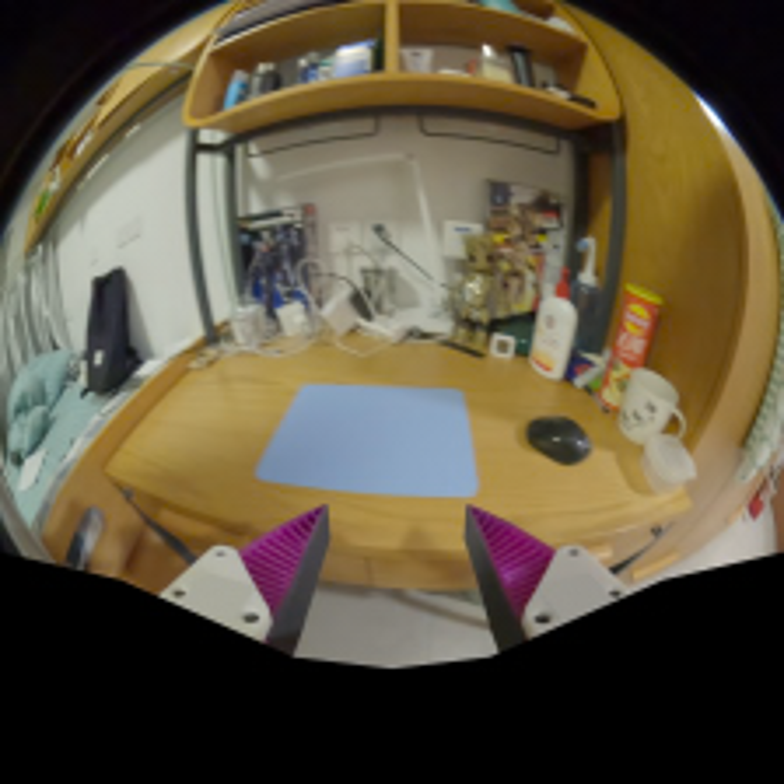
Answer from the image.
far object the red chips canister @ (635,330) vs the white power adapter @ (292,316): the white power adapter
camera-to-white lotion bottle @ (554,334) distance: 46.9cm
